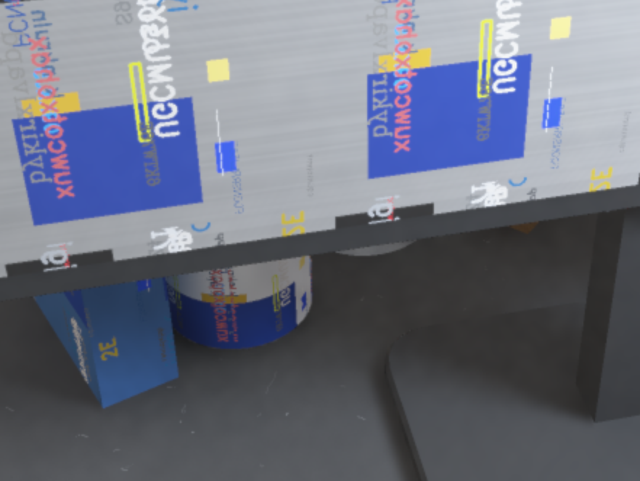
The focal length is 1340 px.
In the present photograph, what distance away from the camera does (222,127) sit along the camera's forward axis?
0.442 meters

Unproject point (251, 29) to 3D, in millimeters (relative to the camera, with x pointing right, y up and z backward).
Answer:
(-21, 66, -421)

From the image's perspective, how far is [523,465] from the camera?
1.879ft

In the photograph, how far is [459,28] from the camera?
0.436 m

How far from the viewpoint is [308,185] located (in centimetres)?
46.4

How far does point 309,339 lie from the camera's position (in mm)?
652

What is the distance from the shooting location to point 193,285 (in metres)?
0.620

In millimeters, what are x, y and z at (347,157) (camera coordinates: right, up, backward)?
(10, 28, -460)

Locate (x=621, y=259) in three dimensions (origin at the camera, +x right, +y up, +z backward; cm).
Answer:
(12.1, -0.8, -53.0)

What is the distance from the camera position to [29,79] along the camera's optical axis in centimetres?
41.7

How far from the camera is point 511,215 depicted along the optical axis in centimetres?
49.2

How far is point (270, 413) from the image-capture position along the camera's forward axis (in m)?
0.615
